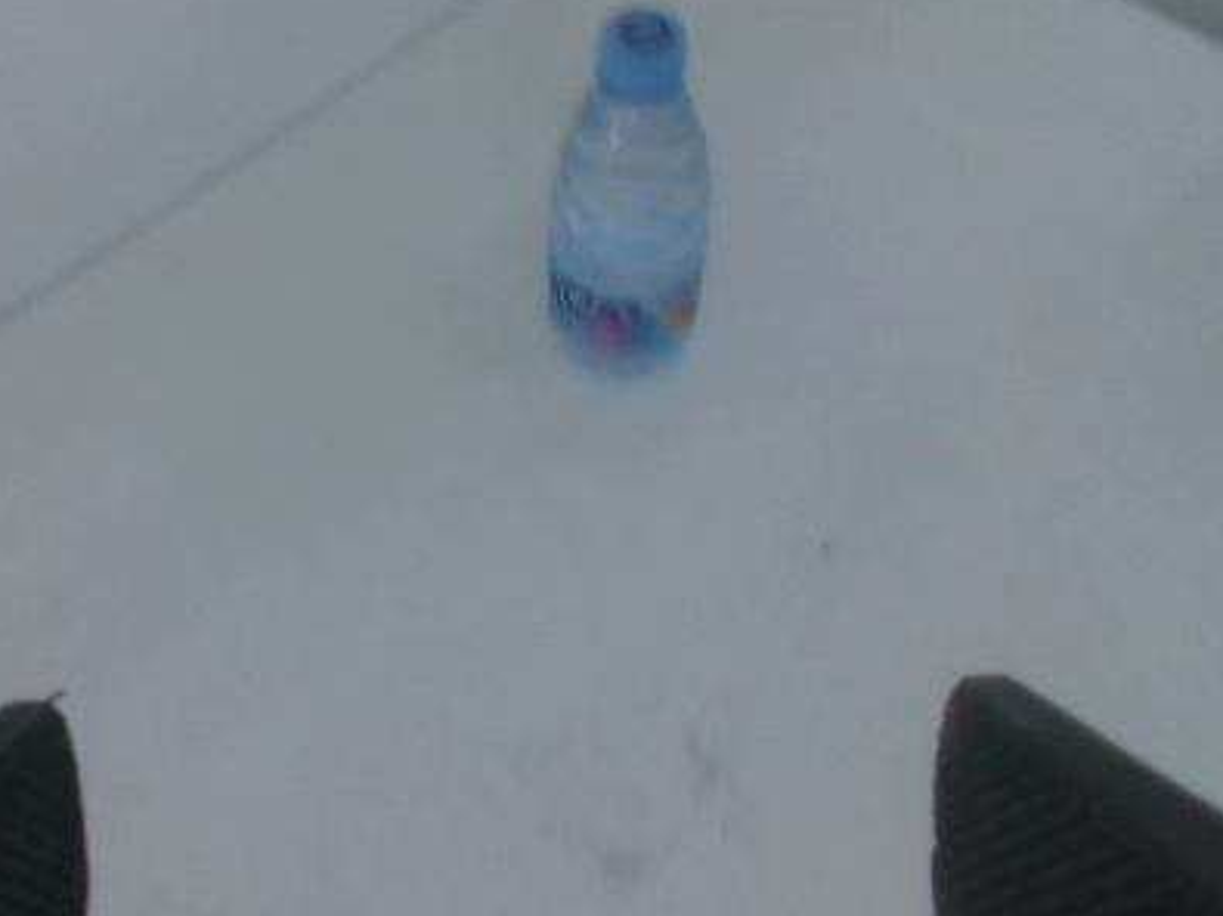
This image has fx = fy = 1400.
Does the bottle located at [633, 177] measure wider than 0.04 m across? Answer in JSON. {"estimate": true}
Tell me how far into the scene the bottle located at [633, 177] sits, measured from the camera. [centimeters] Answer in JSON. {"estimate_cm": 52.0}
